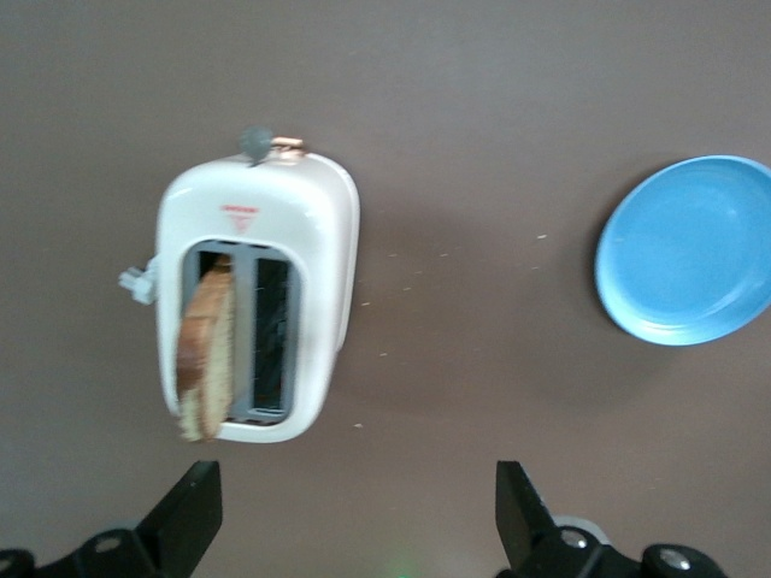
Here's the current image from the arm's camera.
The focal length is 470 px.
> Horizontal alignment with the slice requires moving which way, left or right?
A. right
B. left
B
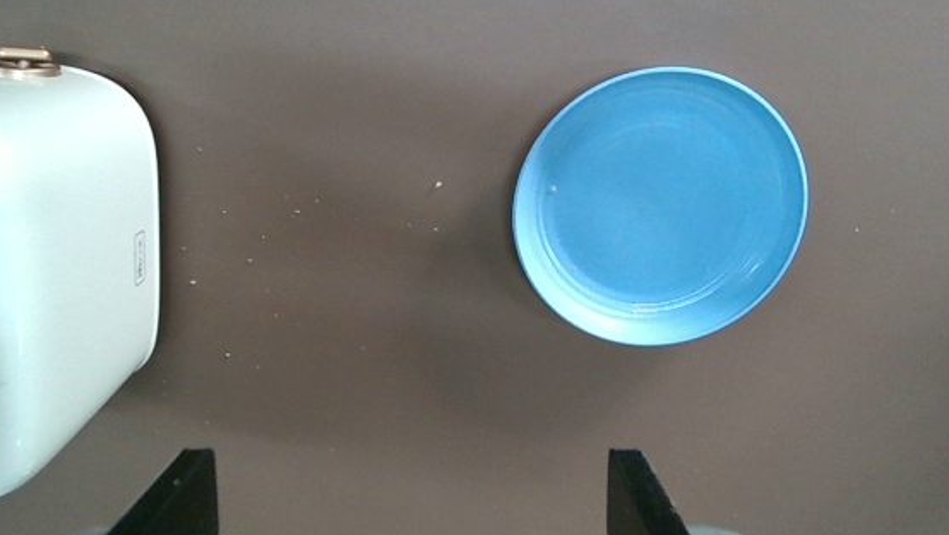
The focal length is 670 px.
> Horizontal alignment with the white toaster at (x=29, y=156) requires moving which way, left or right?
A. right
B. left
B
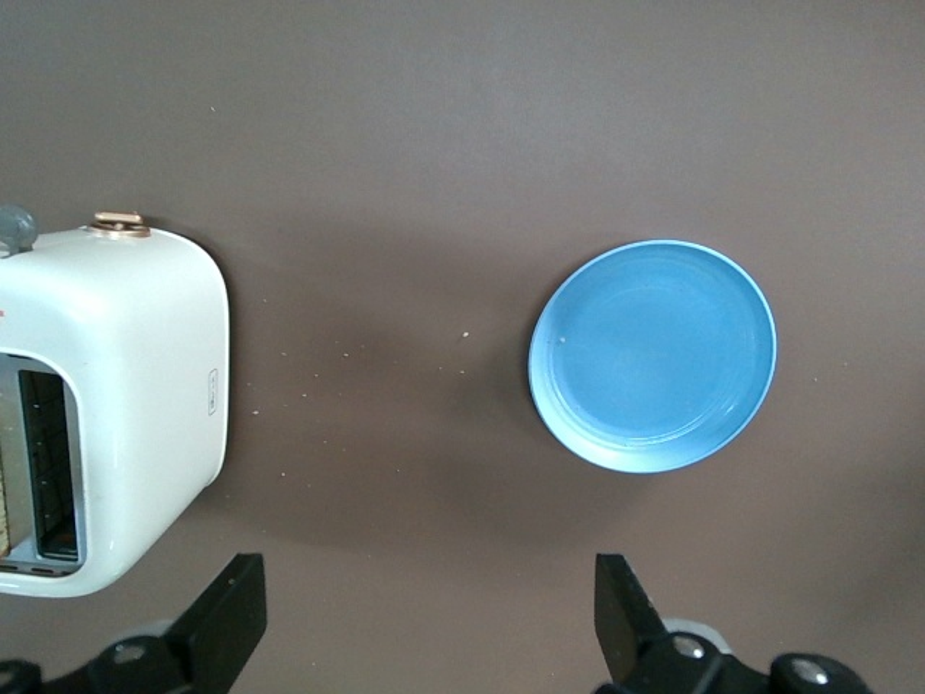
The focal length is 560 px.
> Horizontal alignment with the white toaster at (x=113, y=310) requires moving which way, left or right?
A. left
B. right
A
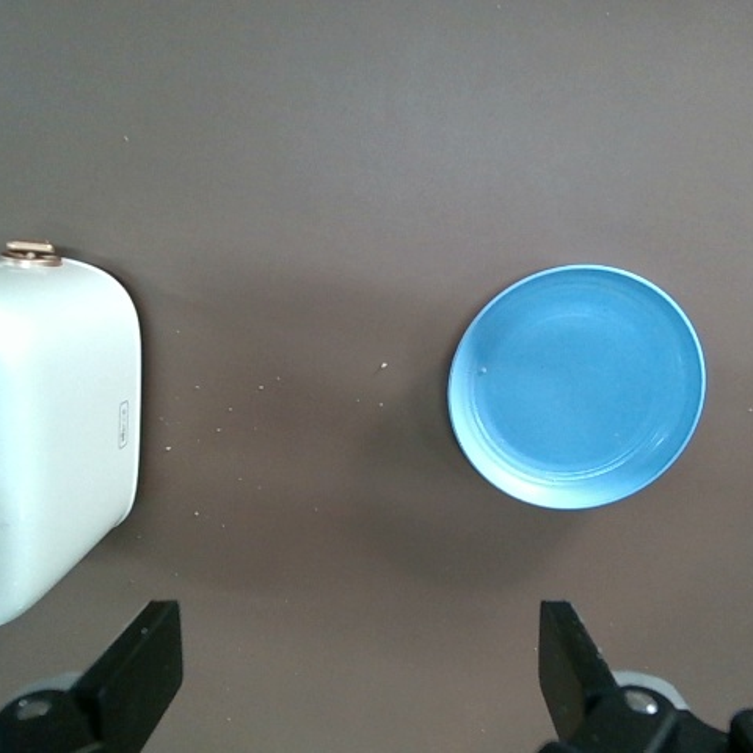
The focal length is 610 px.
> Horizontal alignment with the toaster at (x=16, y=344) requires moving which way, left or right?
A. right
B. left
B
